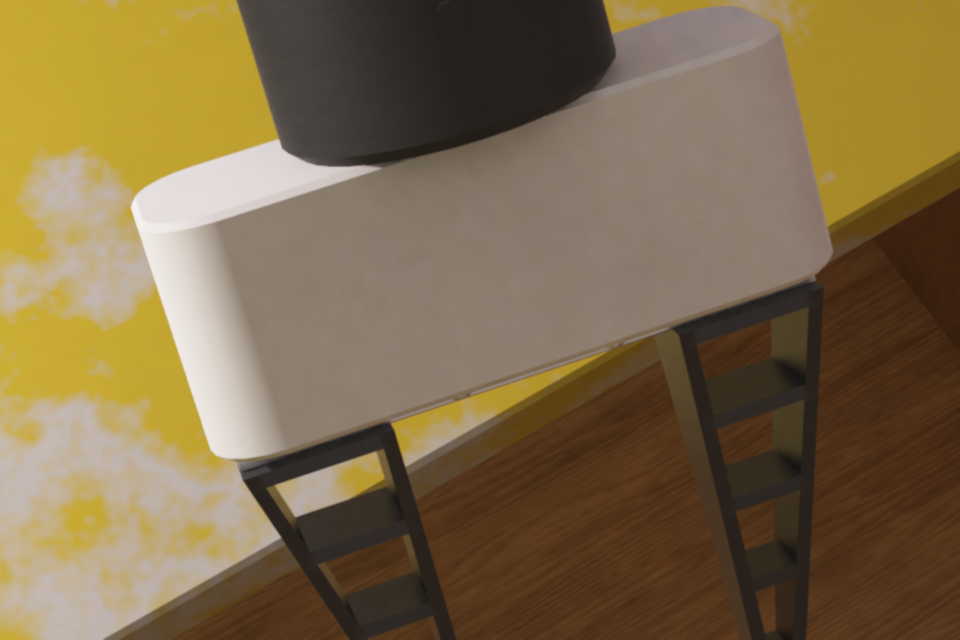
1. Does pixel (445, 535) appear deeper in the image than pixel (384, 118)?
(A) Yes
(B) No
A
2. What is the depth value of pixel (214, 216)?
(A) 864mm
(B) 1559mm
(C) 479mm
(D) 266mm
C
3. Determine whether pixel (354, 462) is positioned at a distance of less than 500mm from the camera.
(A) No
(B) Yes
A
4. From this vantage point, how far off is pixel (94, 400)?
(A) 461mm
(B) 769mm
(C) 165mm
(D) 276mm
B
